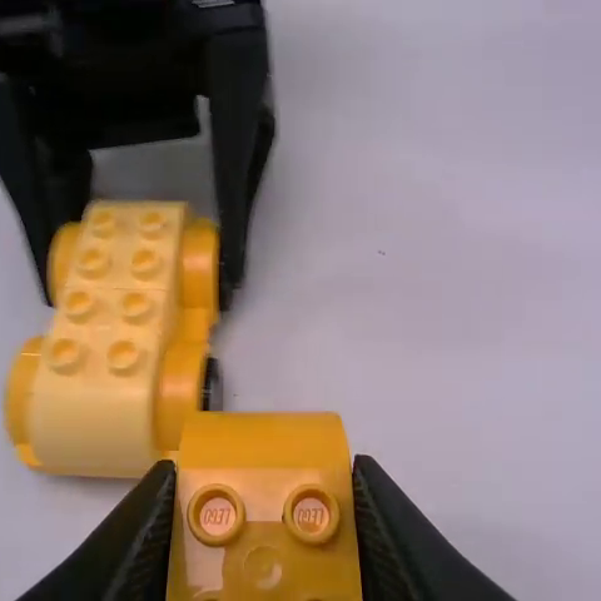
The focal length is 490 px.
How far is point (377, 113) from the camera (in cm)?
25.0
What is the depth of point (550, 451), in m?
0.15
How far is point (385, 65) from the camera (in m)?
0.27
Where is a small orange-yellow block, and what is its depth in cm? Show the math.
Location: (262, 513)
Endpoints: (175, 506), (352, 506)
Size in pixels = 352 - 175 = 177 px
Real size: about 3.1 cm
Depth = focal length * real size / size in pixels = 490 * 3.1 / 177 = 8.6 cm
